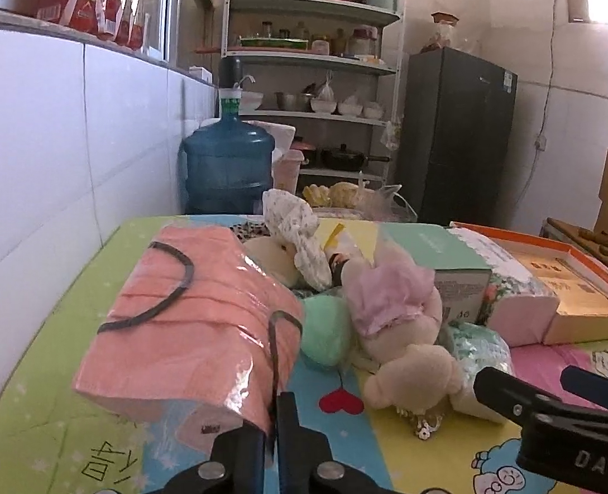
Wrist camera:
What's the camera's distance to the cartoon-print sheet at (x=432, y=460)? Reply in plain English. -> Along the camera's viewing axis, the cartoon-print sheet at (x=432, y=460) is 15.4 cm out.
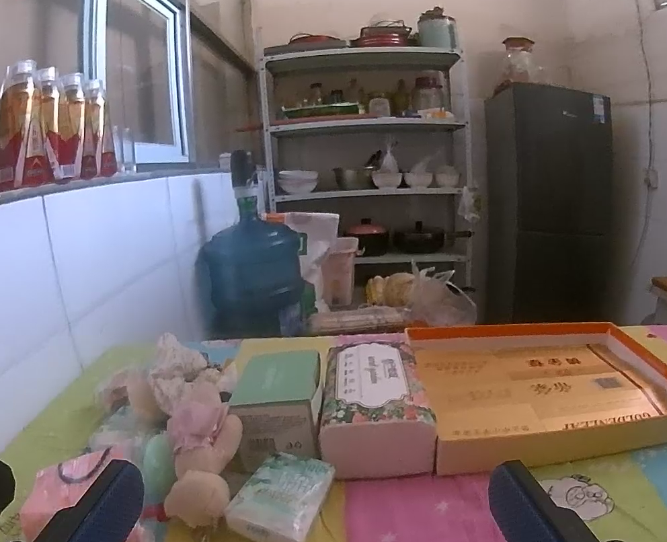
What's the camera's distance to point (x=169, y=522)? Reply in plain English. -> Along the camera's viewing axis, point (x=169, y=522) is 24.4 cm out.
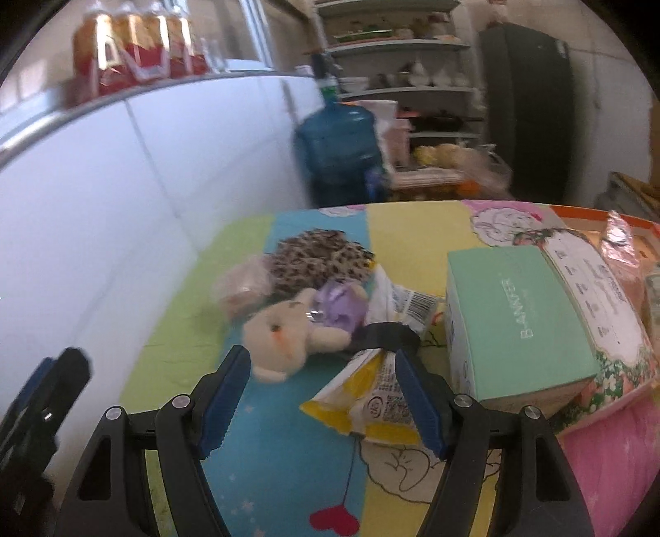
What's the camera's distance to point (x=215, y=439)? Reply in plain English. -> Along the camera's viewing axis, point (x=215, y=439) is 6.6 cm out.
